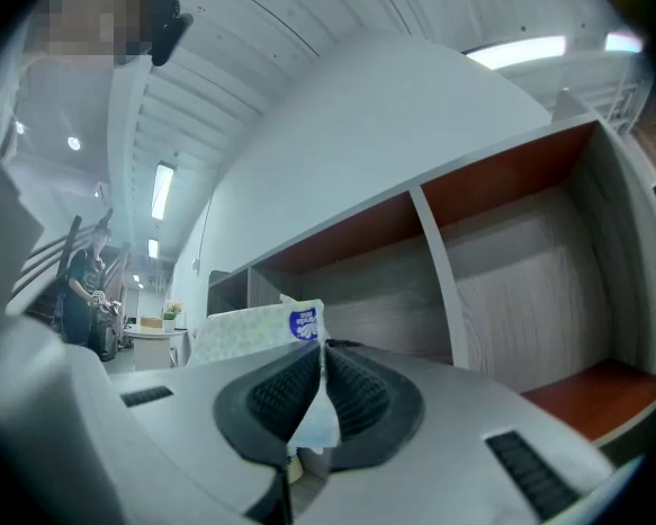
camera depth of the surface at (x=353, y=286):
32.2 cm
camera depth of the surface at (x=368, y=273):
30.8 cm
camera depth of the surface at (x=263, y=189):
68.3 cm
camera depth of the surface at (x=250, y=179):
82.8 cm
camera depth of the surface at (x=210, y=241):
114.4 cm
